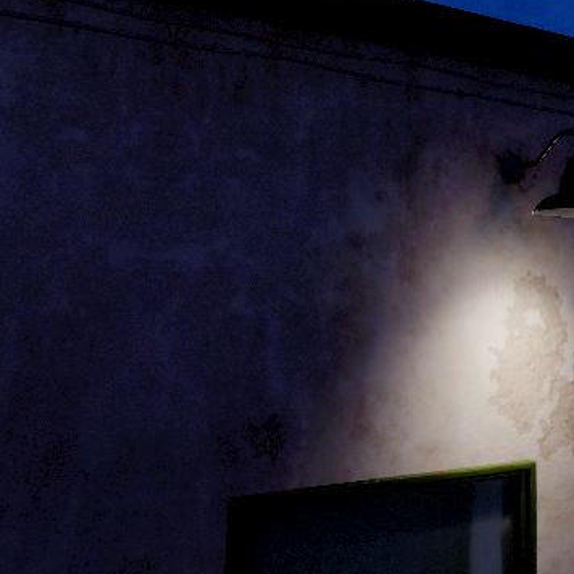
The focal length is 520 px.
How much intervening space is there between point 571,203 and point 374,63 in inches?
48.2

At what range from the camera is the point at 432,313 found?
2786 mm

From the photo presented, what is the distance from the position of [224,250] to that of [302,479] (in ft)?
3.77

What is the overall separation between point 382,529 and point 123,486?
1.32m

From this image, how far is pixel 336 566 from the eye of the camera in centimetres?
275

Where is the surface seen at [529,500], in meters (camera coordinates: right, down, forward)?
(1.36, 1.17, 3.00)

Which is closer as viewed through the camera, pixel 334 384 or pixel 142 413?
pixel 142 413

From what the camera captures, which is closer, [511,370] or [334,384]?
[334,384]

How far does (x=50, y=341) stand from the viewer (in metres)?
2.26

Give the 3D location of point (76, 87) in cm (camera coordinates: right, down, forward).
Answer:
(-91, -87, 221)

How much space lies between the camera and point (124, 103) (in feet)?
7.44

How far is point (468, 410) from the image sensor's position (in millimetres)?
2881

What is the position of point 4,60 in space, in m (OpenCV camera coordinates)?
(-1.18, -0.95, 2.12)

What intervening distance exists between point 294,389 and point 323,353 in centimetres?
22

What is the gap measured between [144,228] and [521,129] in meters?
2.23

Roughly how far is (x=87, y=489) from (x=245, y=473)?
26.1 inches

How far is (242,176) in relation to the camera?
2.44 metres

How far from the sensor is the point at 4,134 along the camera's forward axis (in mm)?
2146

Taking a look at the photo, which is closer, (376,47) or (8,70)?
(8,70)

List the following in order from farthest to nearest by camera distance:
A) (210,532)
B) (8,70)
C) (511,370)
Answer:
(511,370), (210,532), (8,70)

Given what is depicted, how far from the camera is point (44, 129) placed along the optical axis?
7.17ft

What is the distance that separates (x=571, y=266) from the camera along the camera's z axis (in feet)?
10.0

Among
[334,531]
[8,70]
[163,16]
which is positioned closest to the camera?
[8,70]
